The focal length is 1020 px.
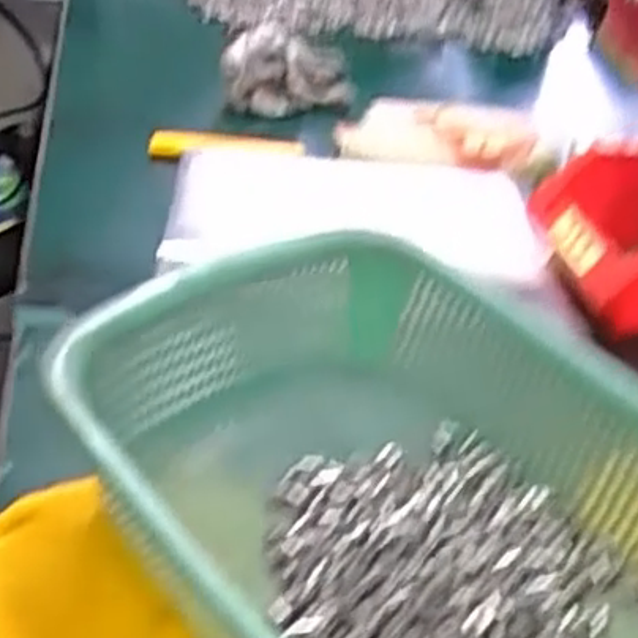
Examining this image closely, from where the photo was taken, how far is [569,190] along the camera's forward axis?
670 millimetres

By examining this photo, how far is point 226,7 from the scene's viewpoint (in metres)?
1.089

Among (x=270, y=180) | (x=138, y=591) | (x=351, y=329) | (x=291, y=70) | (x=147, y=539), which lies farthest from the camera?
(x=291, y=70)

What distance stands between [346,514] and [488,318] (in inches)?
4.77

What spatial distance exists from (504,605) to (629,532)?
0.300ft

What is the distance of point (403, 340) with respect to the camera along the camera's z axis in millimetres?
513

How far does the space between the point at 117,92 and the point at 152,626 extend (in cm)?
77.0

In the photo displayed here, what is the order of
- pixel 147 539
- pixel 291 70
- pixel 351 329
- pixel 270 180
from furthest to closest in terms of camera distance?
pixel 291 70
pixel 270 180
pixel 351 329
pixel 147 539

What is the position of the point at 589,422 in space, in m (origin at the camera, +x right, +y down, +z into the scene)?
(0.125, 0.047, 0.469)

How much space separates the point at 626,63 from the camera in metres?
0.706

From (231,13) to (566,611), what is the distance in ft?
2.716

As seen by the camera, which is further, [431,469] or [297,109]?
[297,109]

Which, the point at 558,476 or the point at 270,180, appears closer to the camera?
the point at 558,476

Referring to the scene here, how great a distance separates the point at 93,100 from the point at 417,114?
0.413 m

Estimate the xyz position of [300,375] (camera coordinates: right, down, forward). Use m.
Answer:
(-0.009, 0.028, 0.519)

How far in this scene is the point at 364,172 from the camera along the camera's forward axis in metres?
0.770

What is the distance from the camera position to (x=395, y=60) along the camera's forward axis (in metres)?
1.109

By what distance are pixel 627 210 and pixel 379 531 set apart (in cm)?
34.1

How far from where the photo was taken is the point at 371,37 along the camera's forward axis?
1.067m

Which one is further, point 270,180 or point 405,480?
point 270,180

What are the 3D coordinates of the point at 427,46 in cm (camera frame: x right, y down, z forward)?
(11.9, -29.9, 110.9)

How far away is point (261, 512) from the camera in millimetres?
457

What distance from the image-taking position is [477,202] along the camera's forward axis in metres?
0.794
